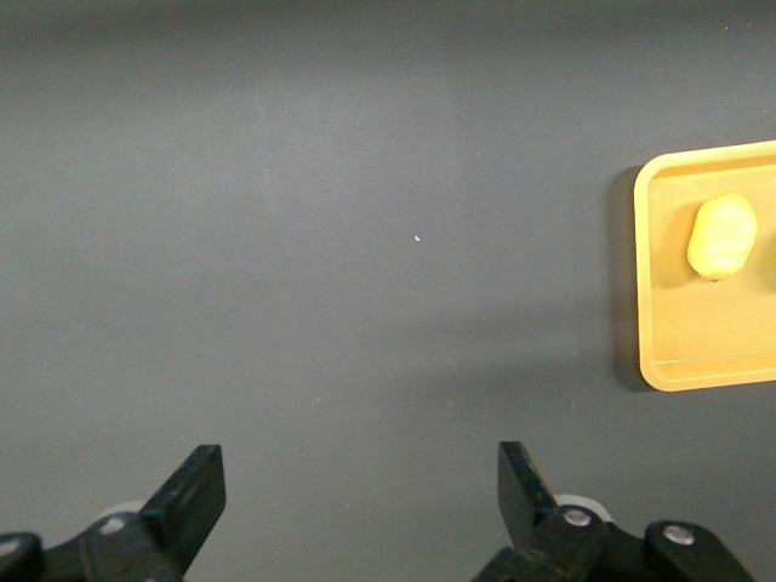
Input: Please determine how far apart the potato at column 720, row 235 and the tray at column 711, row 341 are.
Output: 5.5 in
